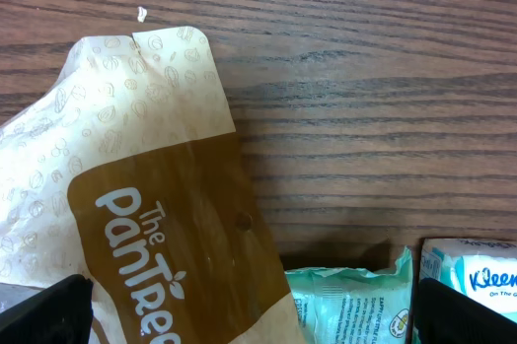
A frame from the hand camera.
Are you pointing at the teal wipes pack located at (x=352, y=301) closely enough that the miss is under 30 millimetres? nope
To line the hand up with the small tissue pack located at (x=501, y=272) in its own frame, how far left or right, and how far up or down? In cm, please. right 10.4, then down 2.3
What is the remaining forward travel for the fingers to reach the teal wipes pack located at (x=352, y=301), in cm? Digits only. 2.5
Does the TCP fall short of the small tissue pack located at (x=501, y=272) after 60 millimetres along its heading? nope
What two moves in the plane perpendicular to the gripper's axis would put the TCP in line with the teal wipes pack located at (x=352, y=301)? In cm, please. right 3.7, then down 2.9
